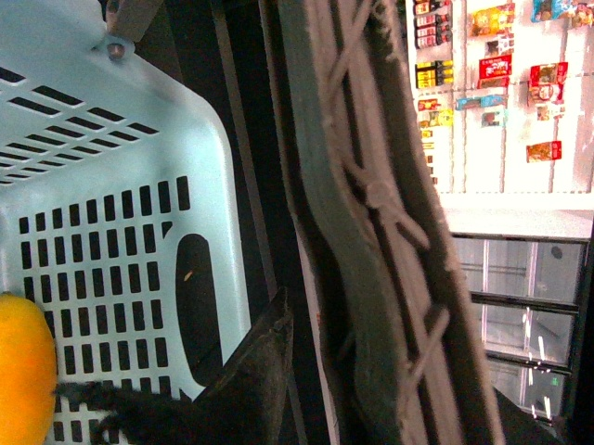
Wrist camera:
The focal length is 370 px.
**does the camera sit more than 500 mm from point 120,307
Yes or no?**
No.

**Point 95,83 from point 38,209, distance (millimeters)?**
Around 150 mm, point to point.

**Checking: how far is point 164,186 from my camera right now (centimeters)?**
It's 25.1 cm away.

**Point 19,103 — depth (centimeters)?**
Depth: 17.0 cm.

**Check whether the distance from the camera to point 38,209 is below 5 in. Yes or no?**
No.

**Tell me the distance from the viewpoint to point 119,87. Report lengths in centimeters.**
I'd estimate 17.6 cm.

